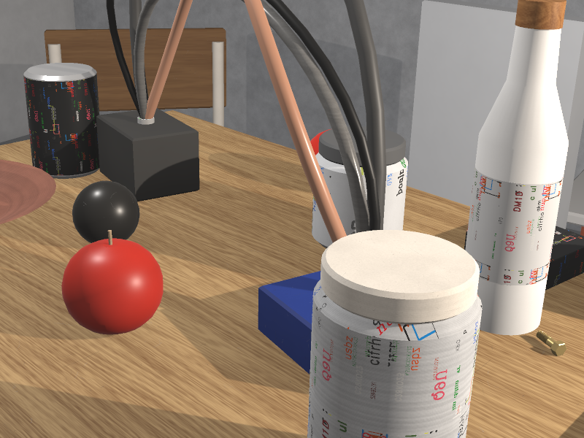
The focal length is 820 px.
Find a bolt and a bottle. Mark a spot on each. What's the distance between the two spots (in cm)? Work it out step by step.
Bolt: at (552, 343), depth ≈ 56.6 cm
Bottle: at (520, 177), depth ≈ 54.3 cm
Offset across the image ≈ 11.7 cm
Depth offset = 56.6 - 54.3 = 2.3 cm
Total distance = √(offset across the image² + depth offset²) = √(11.7² + 2.3²) = 11.9 cm
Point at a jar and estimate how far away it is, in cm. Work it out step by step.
Location: (393, 337)
Edges: (312, 332), (477, 338)
Apparent span = √((477 - 312)² + (338 - 332)²) = 165 px
Real span ≈ 7.5 cm
Depth = focal length · real span / apparent span = 820 · 7.5 / 165 = 37.3 cm
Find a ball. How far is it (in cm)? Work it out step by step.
Location: (105, 212)
Edges: (72, 213), (139, 208)
Apparent span = √((139 - 72)² + (213 - 208)²) = 67 px
Real span ≈ 5.5 cm
Depth = focal length · real span / apparent span = 820 · 5.5 / 67 = 67.3 cm
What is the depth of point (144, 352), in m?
0.555
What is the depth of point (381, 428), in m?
0.366
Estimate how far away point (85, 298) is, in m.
0.542
